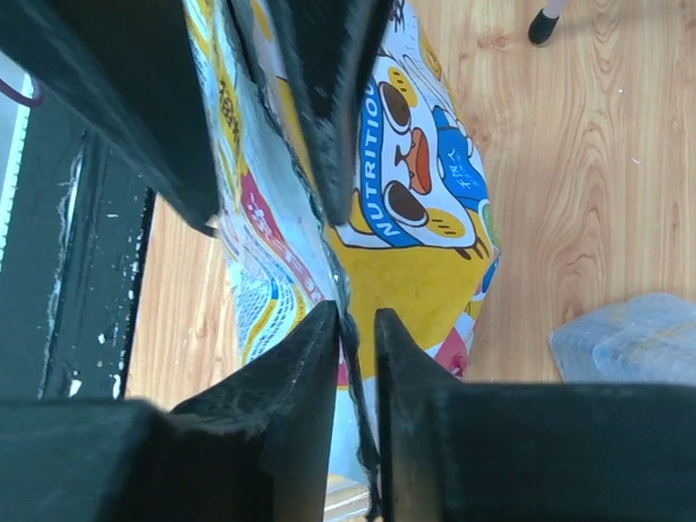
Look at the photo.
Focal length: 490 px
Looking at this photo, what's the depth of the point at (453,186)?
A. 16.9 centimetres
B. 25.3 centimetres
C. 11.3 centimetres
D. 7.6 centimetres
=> B
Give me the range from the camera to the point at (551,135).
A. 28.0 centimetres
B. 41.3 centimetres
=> B
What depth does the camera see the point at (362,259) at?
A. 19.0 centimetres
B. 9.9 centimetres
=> A
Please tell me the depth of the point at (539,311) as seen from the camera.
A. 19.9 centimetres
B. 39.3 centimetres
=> B
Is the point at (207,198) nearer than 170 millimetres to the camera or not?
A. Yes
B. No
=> A
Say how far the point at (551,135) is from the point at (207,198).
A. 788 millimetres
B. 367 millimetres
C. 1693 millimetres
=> B
